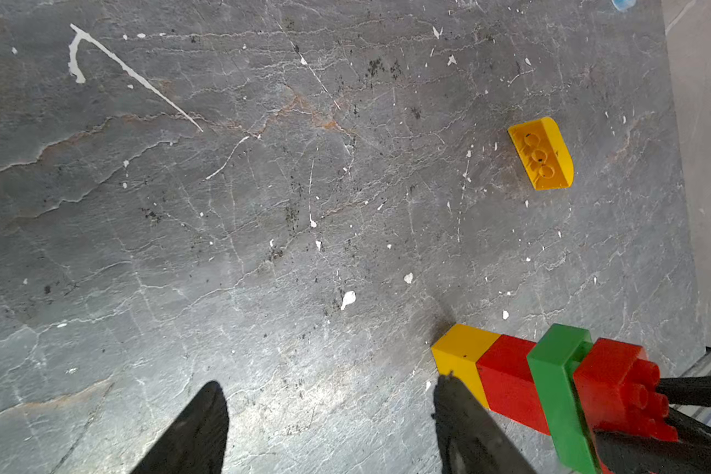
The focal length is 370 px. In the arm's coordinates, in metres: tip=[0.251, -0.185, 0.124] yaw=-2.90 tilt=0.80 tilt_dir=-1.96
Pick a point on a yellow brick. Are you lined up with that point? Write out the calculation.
Yellow brick: pixel (463, 343)
Where the gripper would land if lowered straight down: (219, 333)
Offset right in the image ≈ 0.161 m
Offset up in the image ≈ -0.019 m
Image right, in the arm's axes = (cos(yaw), sin(yaw)) = (cos(-2.90), sin(-2.90)) = (-0.971, -0.239)
Image up, in the arm's axes = (-sin(yaw), cos(yaw)) = (0.239, -0.971)
Move = offset right * image right + offset up * image up = 0.161 * (-0.971, -0.239) + (-0.019) * (0.239, -0.971) = (-0.161, -0.020) m
Target = tip + move = (0.251, -0.185) + (-0.161, -0.020) = (0.090, -0.205) m
Length of the move = sqrt((-0.161)^2 + (-0.020)^2) = 0.162 m
Lined up (within 0.02 m)? 0.162 >= 0.02, so no
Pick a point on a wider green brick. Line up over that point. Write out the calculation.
Wider green brick: pixel (555, 357)
Where the gripper would land if lowered straight down: (219, 333)
Offset right in the image ≈ 0.147 m
Offset up in the image ≈ -0.011 m
Image right, in the arm's axes = (cos(yaw), sin(yaw)) = (cos(-2.90), sin(-2.90)) = (-0.971, -0.239)
Image up, in the arm's axes = (-sin(yaw), cos(yaw)) = (0.239, -0.971)
Move = offset right * image right + offset up * image up = 0.147 * (-0.971, -0.239) + (-0.011) * (0.239, -0.971) = (-0.145, -0.024) m
Target = tip + move = (0.251, -0.185) + (-0.145, -0.024) = (0.106, -0.209) m
Length of the move = sqrt((-0.145)^2 + (-0.024)^2) = 0.147 m
Already lined up (within 0.02 m)? 0.147 >= 0.02, so no
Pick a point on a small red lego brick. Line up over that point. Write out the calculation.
Small red lego brick: pixel (504, 368)
Where the gripper would land if lowered straight down: (219, 333)
Offset right in the image ≈ 0.152 m
Offset up in the image ≈ -0.025 m
Image right, in the arm's axes = (cos(yaw), sin(yaw)) = (cos(-2.90), sin(-2.90)) = (-0.971, -0.239)
Image up, in the arm's axes = (-sin(yaw), cos(yaw)) = (0.239, -0.971)
Move = offset right * image right + offset up * image up = 0.152 * (-0.971, -0.239) + (-0.025) * (0.239, -0.971) = (-0.154, -0.012) m
Target = tip + move = (0.251, -0.185) + (-0.154, -0.012) = (0.097, -0.197) m
Length of the move = sqrt((-0.154)^2 + (-0.012)^2) = 0.154 m
Already lined up (within 0.02 m)? 0.154 >= 0.02, so no
